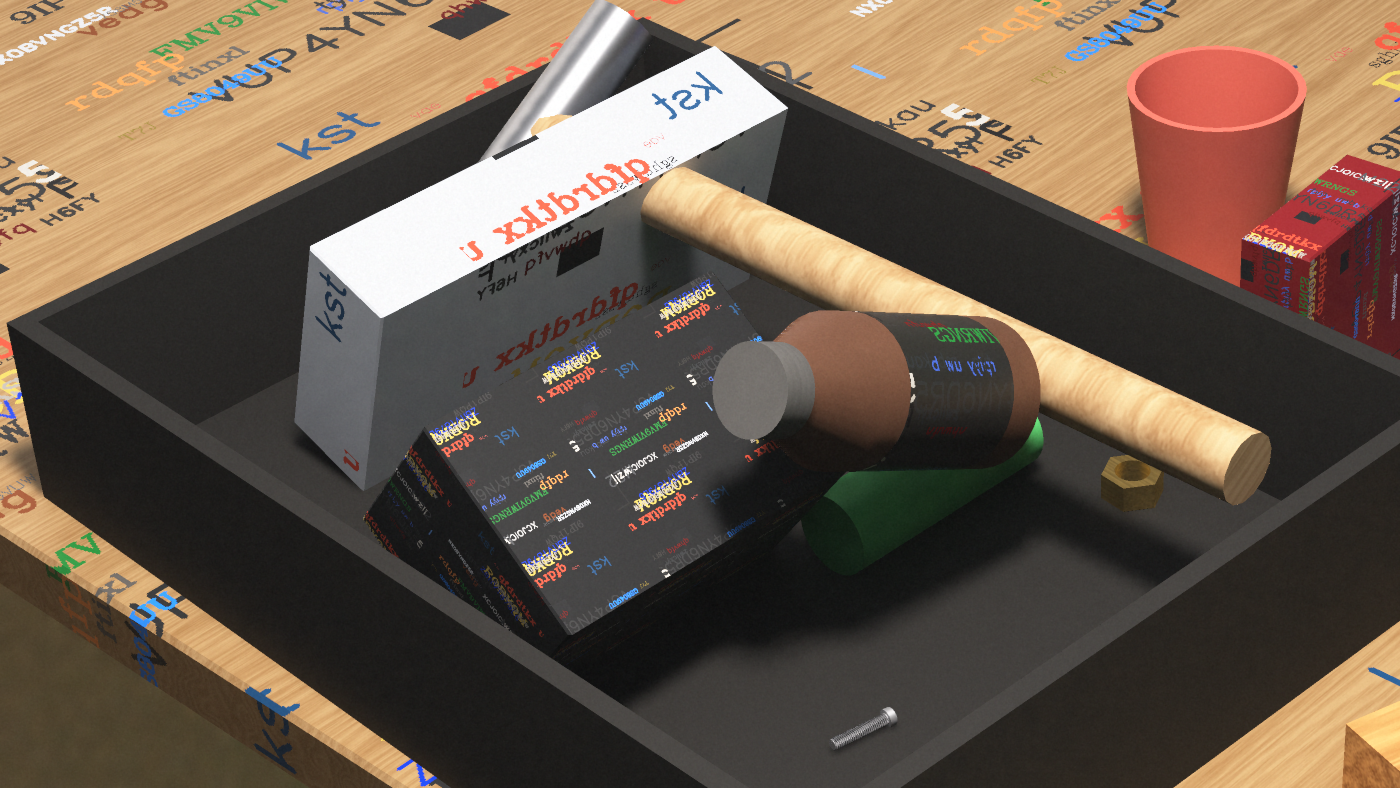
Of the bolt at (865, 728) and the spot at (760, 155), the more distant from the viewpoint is the spot at (760, 155).
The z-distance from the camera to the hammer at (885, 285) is 111.3 cm.
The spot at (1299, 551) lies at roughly 101.8 cm from the camera.
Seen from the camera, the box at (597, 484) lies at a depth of 103.4 cm.
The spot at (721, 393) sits 100.4 cm from the camera.
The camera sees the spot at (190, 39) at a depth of 148.1 cm.
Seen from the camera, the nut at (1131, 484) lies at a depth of 113.2 cm.
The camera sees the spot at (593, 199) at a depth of 116.3 cm.
